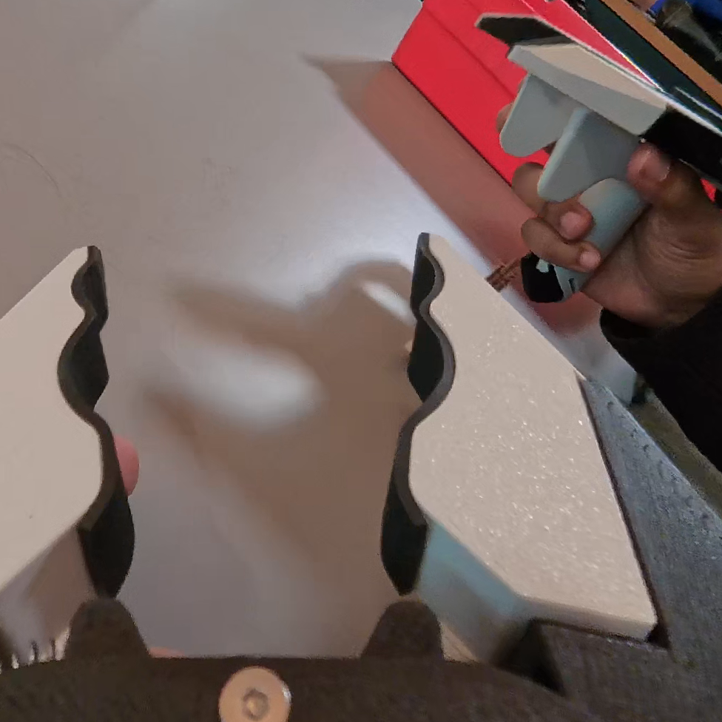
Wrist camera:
3D dist the grey table seen at column 31, row 129 to the red bin seen at column 461, row 44:
38 cm.
the surface at column 504, row 35 vs the red bin seen at column 461, row 44 closest:
The surface at column 504, row 35.
front-most of the surface at column 393, row 245, the grey table seen at column 31, row 129:
The grey table seen at column 31, row 129.
camera depth of the surface at column 459, row 678:
6 cm.
sensor-to-surface at column 5, row 535 distance:
6 cm.
range to the surface at column 705, row 240:
31 cm.
depth at the surface at column 658, row 382:
38 cm.
camera-to-surface at column 228, row 239 distance:
25 cm.
